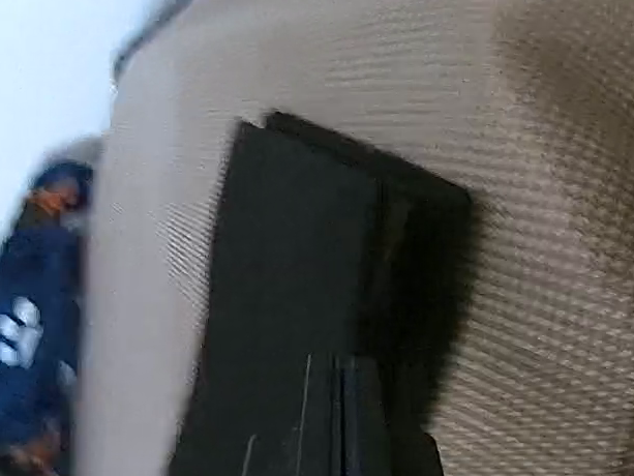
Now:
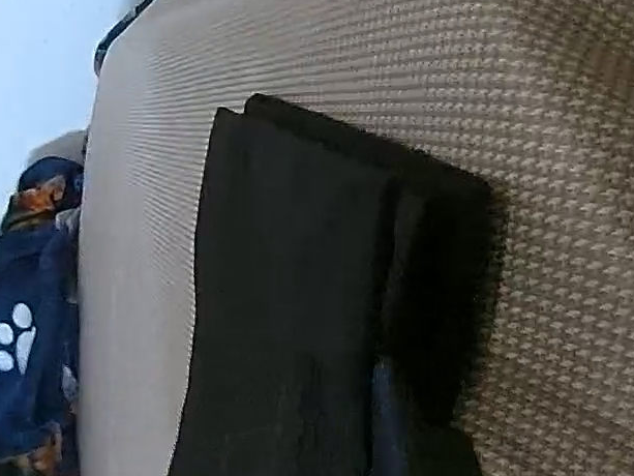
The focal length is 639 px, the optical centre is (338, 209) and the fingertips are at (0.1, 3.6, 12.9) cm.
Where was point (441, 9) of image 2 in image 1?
[437, 38]
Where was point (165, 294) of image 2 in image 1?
[174, 298]
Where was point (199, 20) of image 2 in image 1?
[218, 36]
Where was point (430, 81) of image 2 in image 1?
[423, 102]
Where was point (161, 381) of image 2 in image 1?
[165, 376]
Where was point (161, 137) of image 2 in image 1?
[178, 146]
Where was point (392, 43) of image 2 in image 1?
[392, 67]
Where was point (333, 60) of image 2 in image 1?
[340, 79]
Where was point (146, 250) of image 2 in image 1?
[155, 255]
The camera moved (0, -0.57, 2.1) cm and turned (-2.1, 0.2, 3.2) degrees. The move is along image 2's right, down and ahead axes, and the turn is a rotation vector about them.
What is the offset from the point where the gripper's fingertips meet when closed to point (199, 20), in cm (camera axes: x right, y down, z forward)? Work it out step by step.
In image 1: (218, 36)
Lens distortion: small
With the camera's turn undone = (218, 36) rotated by (2.1, -0.2, -3.2) degrees = (204, 18)
Parallax in x = 204 - 199 = 5 px, too small to triangulate
Depth by eye ~ 32.3 cm
Right of the camera ~ -7.4 cm
Down from the camera ~ -10.1 cm
Offset = (right, down, depth) - fingertips = (-7.4, -10.1, 32.3) - (0.1, 3.6, 12.9) = (-7.5, -13.7, 19.4) cm
Between the fingers? no
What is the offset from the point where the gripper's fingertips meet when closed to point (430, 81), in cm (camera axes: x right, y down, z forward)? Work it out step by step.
In image 1: (423, 102)
Lens distortion: too large to triangulate
Depth by eye ~ 14.1 cm
Right of the camera = (x - centre x) * depth / focal length = (430 - 338) * 14.1 / 639 = 2.0 cm
Down from the camera = (y - centre y) * depth / focal length = (81 - 209) * 14.1 / 639 = -2.8 cm
Offset = (right, down, depth) - fingertips = (2.0, -2.8, 14.1) - (0.1, 3.6, 12.9) = (1.9, -6.4, 1.2) cm
Between the fingers? no
